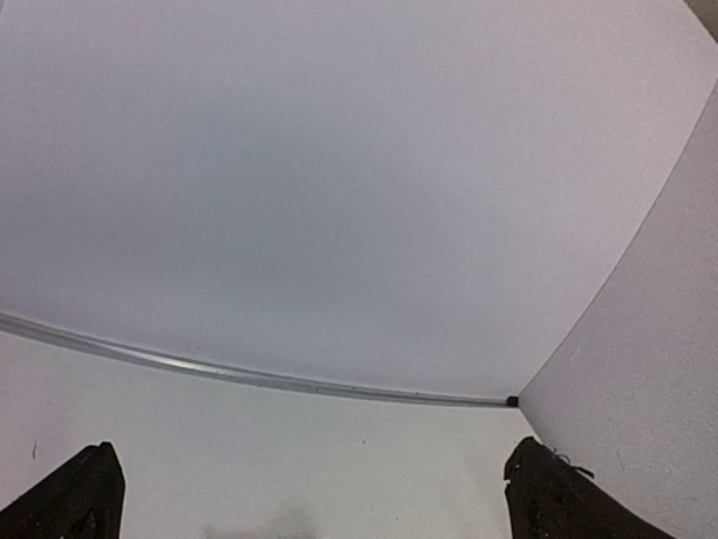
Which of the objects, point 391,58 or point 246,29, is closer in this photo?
point 246,29

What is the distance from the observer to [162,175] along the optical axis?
55.1cm

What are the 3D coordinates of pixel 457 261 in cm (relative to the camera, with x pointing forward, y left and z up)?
(77.0, -16.4, 1.2)

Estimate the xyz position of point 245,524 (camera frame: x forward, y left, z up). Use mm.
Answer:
(487, 127, -303)

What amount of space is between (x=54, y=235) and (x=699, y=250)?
1.113 m

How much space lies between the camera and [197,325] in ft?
2.285

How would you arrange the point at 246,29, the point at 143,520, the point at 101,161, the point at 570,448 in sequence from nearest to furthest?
the point at 143,520 → the point at 246,29 → the point at 101,161 → the point at 570,448

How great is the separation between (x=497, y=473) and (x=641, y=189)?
1.987ft

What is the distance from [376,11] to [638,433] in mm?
878

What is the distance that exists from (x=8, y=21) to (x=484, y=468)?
0.968 m

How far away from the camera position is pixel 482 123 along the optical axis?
635 millimetres

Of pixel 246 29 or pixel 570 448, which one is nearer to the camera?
pixel 246 29

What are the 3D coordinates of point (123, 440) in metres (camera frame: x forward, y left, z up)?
(0.494, 0.281, -0.213)

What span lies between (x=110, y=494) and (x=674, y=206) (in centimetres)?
105.0

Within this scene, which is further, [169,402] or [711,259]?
[711,259]

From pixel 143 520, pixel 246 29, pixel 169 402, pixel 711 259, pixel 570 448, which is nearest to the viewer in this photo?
pixel 143 520

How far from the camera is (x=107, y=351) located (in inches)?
23.29

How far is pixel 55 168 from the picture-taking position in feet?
1.638

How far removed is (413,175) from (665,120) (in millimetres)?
534

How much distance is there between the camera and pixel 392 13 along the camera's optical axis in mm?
513

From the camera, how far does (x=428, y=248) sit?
73.6 cm

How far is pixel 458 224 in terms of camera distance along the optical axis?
0.727m

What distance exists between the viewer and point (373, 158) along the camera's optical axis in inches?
24.46
